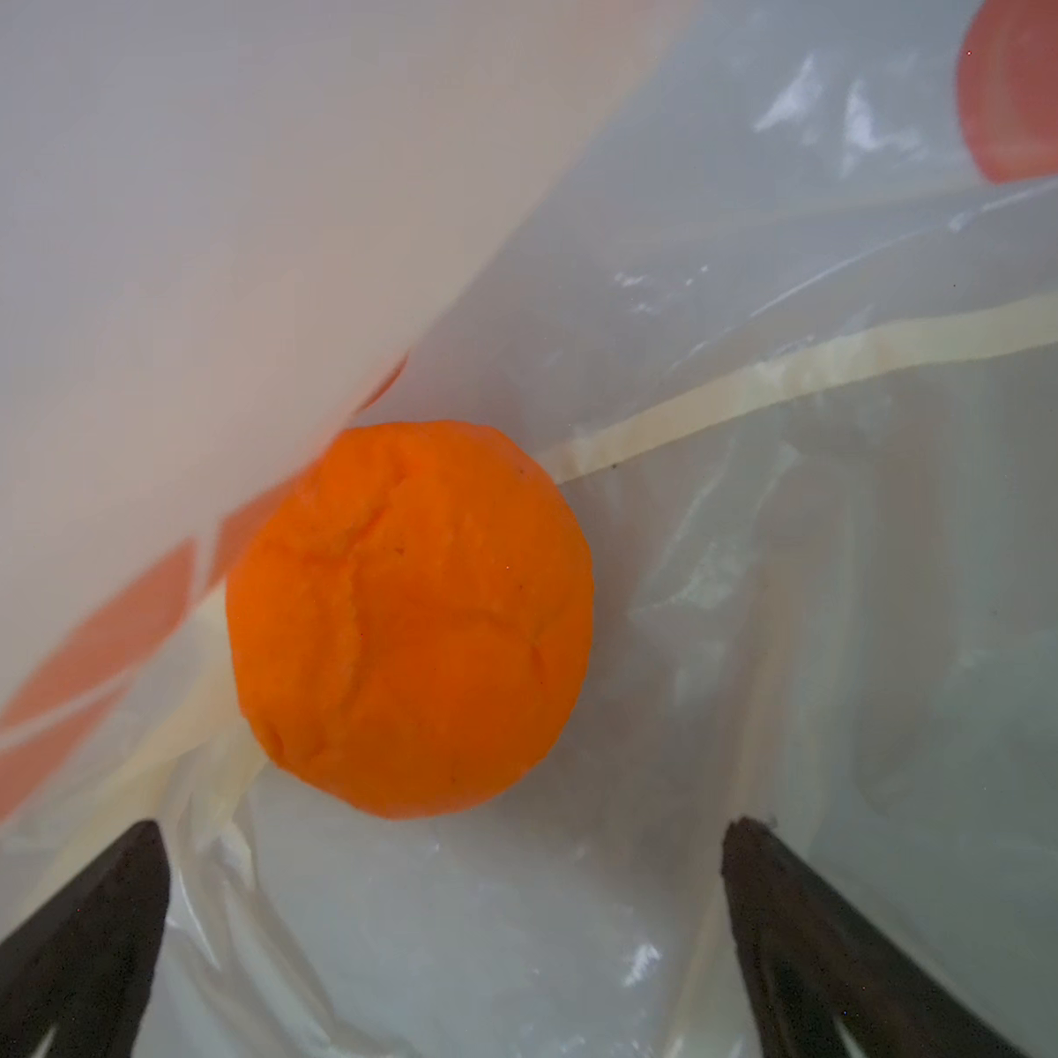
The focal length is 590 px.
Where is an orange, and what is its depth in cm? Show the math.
Location: (409, 618)
Endpoints: (230, 641), (592, 598)
Apparent size = √((592 − 230)² + (641 − 598)²) = 365 px
True size ≈ 6.6 cm
Depth = focal length × true size / apparent size = 590 × 6.6 / 365 = 10.7 cm
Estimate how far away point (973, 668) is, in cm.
10.6
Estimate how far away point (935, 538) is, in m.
0.110
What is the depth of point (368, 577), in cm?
10.0
